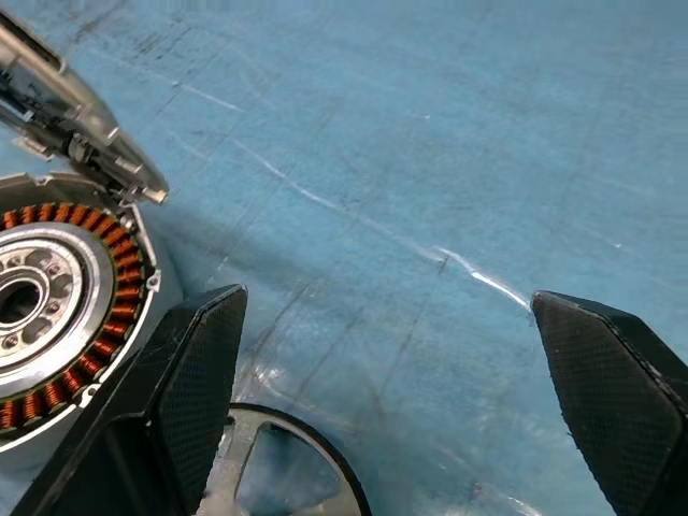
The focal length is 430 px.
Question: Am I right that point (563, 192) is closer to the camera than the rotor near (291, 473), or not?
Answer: no

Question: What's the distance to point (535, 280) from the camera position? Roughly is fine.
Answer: The camera is 16 cm from point (535, 280).

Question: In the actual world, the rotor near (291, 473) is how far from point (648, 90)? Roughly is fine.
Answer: Roughly 24 cm.

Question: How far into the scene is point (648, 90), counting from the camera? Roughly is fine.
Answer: 21 cm, roughly.

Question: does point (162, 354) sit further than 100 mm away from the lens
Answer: no

